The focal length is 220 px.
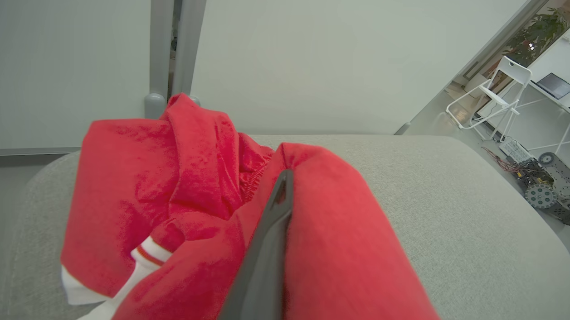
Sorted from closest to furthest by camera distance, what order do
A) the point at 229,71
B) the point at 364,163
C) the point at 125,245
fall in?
1. the point at 125,245
2. the point at 364,163
3. the point at 229,71

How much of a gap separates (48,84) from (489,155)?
3152mm

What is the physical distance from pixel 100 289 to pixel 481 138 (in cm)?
338.0

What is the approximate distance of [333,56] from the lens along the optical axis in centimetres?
55.8

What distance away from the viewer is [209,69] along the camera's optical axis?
459 mm

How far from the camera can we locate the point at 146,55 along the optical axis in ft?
1.288

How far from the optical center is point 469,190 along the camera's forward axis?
0.484 m

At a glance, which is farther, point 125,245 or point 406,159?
point 406,159

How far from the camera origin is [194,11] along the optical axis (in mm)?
372

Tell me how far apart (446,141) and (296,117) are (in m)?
0.468

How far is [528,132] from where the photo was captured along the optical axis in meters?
2.397

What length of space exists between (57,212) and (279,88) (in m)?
0.485

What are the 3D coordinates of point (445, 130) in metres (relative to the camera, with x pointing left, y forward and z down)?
(-1.590, 2.166, -0.297)

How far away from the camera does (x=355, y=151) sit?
0.404 metres

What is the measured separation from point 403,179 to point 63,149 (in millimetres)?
694

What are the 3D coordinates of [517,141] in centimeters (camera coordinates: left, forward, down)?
(-263.6, 239.5, -21.0)

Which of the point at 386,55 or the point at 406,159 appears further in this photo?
the point at 386,55

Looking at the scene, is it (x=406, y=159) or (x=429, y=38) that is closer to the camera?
(x=406, y=159)

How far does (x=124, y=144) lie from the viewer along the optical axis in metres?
0.138

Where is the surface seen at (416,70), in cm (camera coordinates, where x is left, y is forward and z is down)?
(-44.2, 73.4, -30.1)

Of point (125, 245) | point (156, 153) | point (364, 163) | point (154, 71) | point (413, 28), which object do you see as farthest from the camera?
point (413, 28)

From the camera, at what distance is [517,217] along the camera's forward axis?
19.89 inches

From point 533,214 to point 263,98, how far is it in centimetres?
78.5
